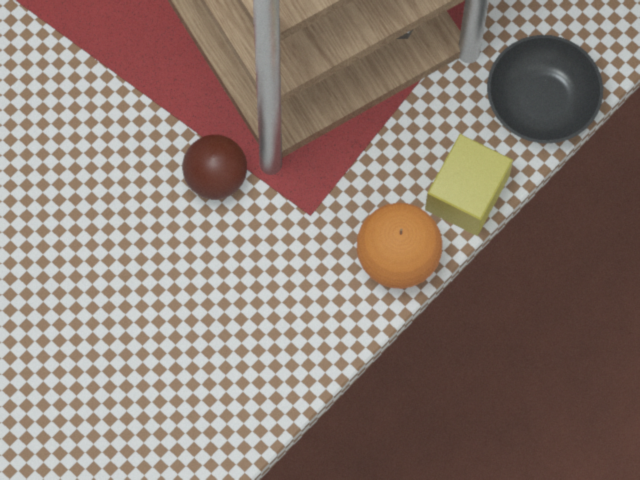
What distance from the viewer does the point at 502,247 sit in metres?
3.14

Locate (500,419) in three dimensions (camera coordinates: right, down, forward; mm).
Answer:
(206, 205, 3078)

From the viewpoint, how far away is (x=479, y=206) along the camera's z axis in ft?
7.59

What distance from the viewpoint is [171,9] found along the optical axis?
95.13 inches

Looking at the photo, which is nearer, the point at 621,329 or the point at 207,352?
the point at 207,352

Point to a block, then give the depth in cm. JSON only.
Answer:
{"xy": [468, 184], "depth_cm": 232.0}

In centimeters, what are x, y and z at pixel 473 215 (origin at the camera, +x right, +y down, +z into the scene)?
(13.2, -2.1, 231.2)

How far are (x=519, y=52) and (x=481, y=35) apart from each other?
5.5 centimetres

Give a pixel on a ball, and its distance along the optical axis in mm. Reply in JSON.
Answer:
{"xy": [214, 167], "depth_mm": 2312}

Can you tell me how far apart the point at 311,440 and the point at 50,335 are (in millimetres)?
790

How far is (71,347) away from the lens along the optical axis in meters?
2.32

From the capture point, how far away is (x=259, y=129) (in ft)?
7.46

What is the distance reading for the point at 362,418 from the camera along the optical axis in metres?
3.08

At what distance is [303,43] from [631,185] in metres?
1.00

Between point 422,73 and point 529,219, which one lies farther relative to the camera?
point 529,219

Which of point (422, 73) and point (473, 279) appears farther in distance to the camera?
point (473, 279)

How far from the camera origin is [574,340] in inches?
122.34

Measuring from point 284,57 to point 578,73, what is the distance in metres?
0.30

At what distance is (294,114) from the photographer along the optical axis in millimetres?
2369
